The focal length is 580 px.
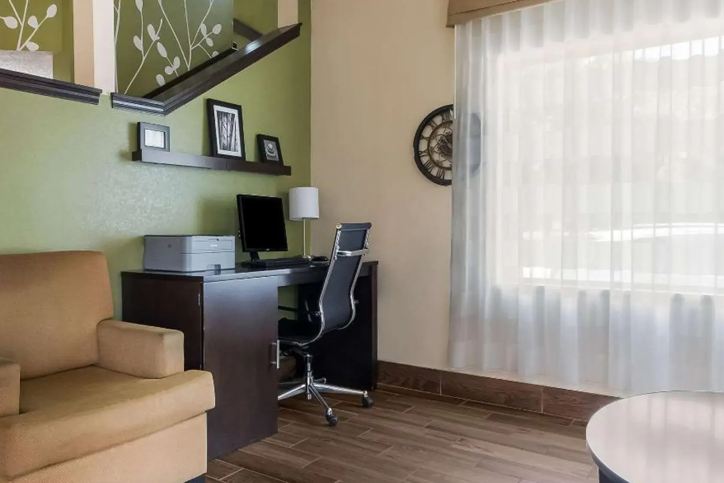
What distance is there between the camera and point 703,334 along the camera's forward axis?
306cm

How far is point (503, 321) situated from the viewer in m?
3.61

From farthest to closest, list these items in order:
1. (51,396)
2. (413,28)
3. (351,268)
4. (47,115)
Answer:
(413,28)
(351,268)
(47,115)
(51,396)

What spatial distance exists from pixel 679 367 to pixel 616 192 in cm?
97

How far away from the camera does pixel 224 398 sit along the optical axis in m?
2.69

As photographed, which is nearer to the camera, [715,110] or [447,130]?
[715,110]

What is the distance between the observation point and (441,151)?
386cm

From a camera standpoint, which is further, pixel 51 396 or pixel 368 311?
pixel 368 311

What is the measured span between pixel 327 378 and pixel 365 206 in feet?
4.10

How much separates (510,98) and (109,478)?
2.94 meters

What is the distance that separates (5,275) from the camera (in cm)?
218

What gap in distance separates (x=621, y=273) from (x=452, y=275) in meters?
0.96

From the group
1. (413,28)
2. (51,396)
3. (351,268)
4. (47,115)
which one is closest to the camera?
(51,396)

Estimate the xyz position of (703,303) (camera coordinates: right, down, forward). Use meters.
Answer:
(1.70, 0.32, 3.06)

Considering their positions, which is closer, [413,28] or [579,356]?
[579,356]

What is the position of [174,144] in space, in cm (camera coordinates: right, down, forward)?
(-108, -55, 326)

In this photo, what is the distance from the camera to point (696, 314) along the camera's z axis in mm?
3080

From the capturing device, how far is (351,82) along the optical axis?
426 cm

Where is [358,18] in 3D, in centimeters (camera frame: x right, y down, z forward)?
(-4, -158, 424)

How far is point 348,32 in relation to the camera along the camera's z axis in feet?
14.0

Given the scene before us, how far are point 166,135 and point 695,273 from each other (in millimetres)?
2865

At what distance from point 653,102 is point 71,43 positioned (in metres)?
3.12

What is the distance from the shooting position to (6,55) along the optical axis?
339cm
